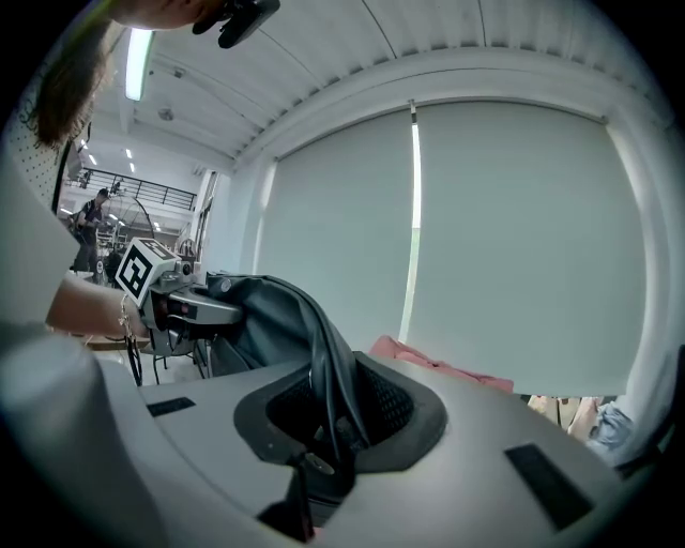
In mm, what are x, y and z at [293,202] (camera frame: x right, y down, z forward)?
(-493, -684, 1474)

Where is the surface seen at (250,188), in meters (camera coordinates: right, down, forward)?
(-1.125, -1.011, 1.670)

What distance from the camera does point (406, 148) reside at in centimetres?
91.3

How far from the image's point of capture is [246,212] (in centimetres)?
164.3

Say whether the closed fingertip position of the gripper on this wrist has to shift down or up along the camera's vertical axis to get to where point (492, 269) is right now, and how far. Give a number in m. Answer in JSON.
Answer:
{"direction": "up", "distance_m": 0.070}

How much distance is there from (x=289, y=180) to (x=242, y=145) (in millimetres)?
1263

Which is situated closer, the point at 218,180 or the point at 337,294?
the point at 337,294

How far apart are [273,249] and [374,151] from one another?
129.7 centimetres

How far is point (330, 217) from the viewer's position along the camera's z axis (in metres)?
1.212

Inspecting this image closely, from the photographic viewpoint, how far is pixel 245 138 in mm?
1647

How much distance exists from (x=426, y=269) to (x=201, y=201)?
7226 mm

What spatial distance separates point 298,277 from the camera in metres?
1.359

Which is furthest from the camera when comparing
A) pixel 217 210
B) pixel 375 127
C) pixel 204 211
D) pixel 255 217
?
pixel 204 211

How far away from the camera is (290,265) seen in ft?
4.672

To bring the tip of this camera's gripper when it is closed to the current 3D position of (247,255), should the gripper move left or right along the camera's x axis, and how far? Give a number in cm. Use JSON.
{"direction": "left", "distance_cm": 110.2}

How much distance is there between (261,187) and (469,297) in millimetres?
2242

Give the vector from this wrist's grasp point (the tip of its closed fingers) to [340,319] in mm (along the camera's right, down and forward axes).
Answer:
(-16, 274, 994)

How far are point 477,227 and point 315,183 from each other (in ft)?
4.225

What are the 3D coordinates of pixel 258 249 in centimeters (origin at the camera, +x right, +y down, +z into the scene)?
(-100.8, -26.7, 176.5)

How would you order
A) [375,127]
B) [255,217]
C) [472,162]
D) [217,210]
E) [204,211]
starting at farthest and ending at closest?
1. [204,211]
2. [217,210]
3. [255,217]
4. [375,127]
5. [472,162]

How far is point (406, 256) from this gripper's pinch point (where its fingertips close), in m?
0.883

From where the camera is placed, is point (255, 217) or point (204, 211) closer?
point (255, 217)

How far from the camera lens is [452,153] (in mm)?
754

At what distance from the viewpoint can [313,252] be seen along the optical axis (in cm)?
128.2

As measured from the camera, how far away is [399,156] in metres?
0.936

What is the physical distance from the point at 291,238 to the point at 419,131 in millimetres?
1352

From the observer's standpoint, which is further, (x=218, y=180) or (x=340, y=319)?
(x=218, y=180)
